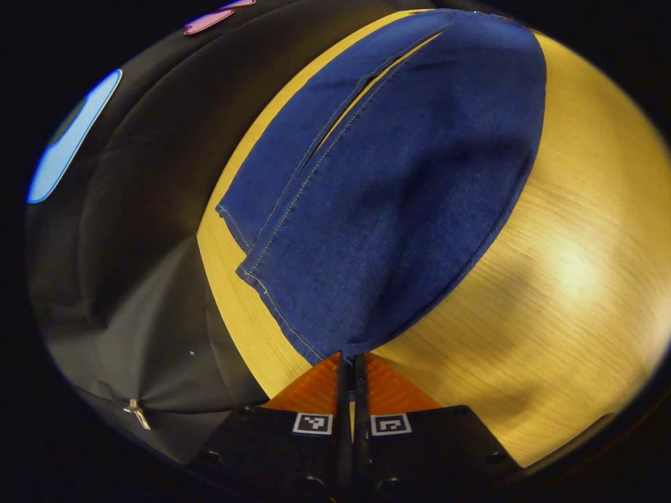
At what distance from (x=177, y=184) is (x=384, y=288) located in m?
0.46

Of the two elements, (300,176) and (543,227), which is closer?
(543,227)

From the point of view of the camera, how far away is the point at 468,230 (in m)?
0.11

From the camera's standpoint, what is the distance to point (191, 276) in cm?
45.6

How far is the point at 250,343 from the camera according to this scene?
245 millimetres

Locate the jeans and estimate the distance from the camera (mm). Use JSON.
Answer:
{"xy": [392, 195], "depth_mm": 145}

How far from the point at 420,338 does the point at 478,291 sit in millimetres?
48

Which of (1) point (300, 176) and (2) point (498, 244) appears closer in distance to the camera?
(2) point (498, 244)

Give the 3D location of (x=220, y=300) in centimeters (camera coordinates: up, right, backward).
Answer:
(-8.7, -18.8, -32.1)

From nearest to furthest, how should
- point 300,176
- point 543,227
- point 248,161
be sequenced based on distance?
point 543,227
point 300,176
point 248,161

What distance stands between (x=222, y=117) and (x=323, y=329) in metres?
0.47

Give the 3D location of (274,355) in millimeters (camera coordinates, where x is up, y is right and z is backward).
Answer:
(-125, -68, -210)

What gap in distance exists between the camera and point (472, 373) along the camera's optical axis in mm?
94

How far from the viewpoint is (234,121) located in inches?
14.32

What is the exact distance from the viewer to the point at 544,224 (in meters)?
0.08

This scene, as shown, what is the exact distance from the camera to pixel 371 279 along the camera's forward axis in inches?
5.71

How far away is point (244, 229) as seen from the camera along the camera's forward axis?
0.931 ft

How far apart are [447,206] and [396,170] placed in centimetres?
5.0
